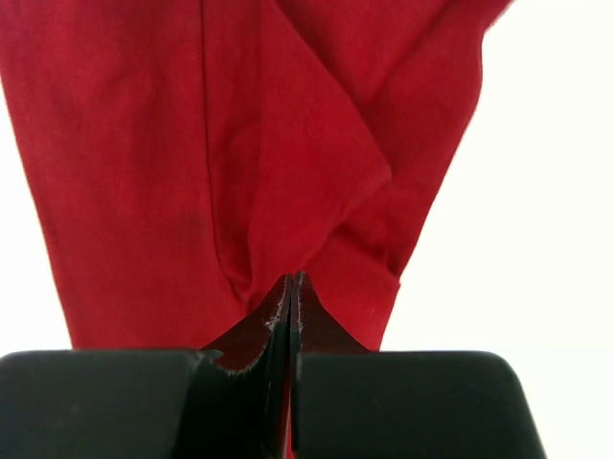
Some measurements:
the spot at <485, 161> camera depth (centimetres): 19.2
the spot at <111, 18> camera distance (centimetres): 16.7
closer to viewer the spot at <441, 325> vs the spot at <493, 411>: spot at <493, 411>
range the spot at <12, 260> to the spot at <350, 253> (centimetres): 21.5
farther-by the spot at <12, 260> vs the spot at <350, 253> (centimetres): 3.5
